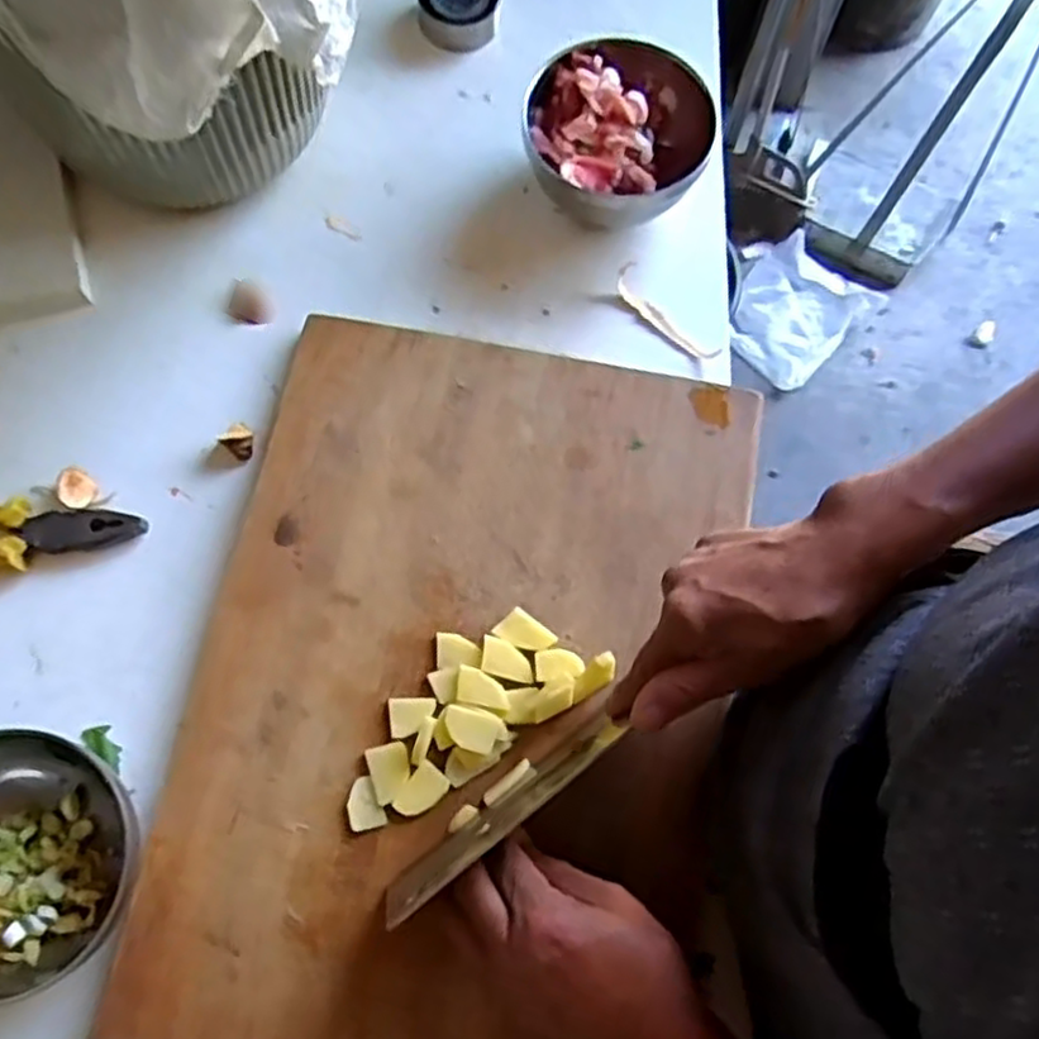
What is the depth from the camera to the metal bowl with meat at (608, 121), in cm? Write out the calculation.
Edge pixels: (522, 127), (717, 127)
True size parallel to the image plane ~ 14.6 cm
Apparent size = 717 - 522 = 195 px
Focal length ~ 860 px
Distance from the camera = focal length * true size / apparent size = 860 * 14.6 / 195 = 64.4 cm
